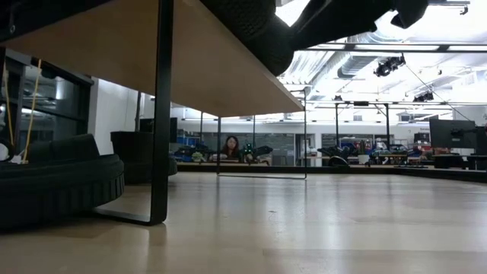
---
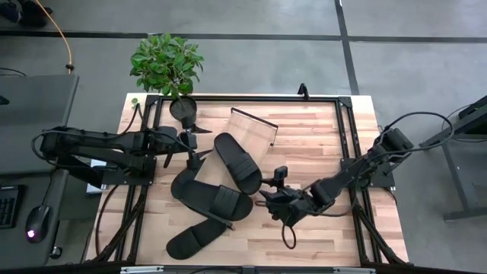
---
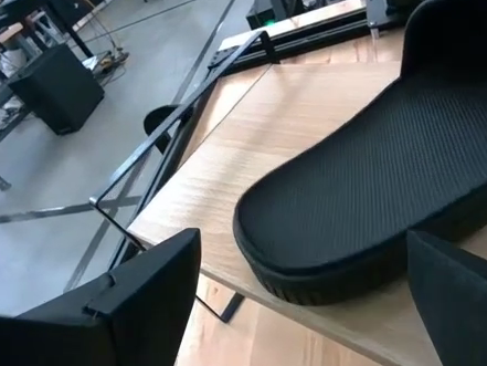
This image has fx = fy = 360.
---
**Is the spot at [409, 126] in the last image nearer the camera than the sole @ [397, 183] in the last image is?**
nope

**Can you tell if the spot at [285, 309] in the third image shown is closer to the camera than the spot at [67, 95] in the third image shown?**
yep

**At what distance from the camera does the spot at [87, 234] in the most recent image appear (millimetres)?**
2269 millimetres

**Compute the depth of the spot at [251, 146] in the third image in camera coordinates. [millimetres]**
260 millimetres

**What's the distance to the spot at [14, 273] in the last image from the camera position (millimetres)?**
2301 millimetres

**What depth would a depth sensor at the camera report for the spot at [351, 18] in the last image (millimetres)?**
619 millimetres

